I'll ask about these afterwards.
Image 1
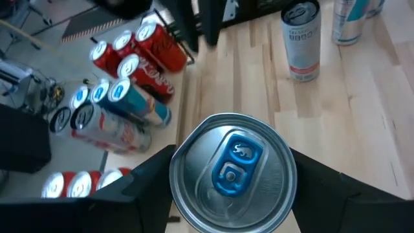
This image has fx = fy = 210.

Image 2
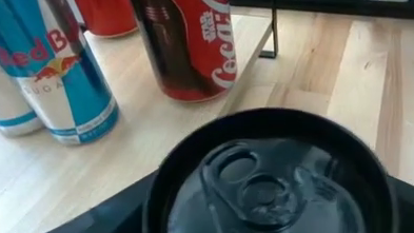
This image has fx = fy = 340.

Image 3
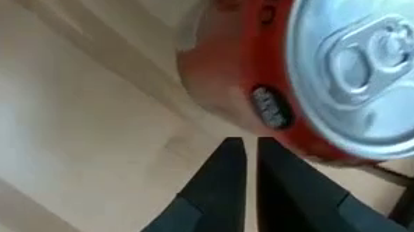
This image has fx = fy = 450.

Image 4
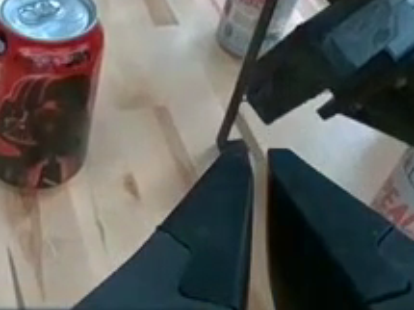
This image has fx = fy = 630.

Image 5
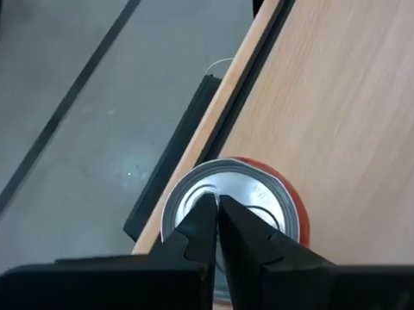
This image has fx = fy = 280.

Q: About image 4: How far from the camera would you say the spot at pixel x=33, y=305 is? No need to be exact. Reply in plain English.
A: It's roughly 0.35 meters from the lens.
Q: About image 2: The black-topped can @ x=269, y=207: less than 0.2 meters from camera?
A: Yep.
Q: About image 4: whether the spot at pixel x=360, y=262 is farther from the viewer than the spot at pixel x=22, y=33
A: Nope.
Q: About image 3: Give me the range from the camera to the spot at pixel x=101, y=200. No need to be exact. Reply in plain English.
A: Depth: 0.26 meters.
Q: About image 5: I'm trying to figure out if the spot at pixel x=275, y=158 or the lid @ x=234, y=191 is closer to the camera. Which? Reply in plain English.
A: The lid @ x=234, y=191, it seems.
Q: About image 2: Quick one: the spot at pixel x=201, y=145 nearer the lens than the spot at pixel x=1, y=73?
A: Yep.
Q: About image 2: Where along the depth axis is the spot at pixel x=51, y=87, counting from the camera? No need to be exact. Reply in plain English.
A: Its depth is about 0.22 meters.
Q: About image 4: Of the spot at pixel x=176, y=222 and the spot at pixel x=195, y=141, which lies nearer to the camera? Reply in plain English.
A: I'd say the spot at pixel x=176, y=222.
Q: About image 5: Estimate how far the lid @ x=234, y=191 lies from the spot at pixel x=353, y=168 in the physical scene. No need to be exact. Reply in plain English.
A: 0.15 meters
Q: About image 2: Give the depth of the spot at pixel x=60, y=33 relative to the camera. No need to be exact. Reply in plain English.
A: Depth: 0.21 meters.
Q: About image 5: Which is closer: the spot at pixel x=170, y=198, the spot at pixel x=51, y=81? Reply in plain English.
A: The spot at pixel x=170, y=198, it seems.
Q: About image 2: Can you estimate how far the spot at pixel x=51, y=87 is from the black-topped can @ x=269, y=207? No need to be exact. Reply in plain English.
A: Straight line: 0.18 meters.
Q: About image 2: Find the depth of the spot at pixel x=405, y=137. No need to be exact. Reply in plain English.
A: Somewhere near 0.26 meters.
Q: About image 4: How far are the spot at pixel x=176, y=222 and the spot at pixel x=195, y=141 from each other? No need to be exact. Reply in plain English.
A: Straight line: 0.38 meters.
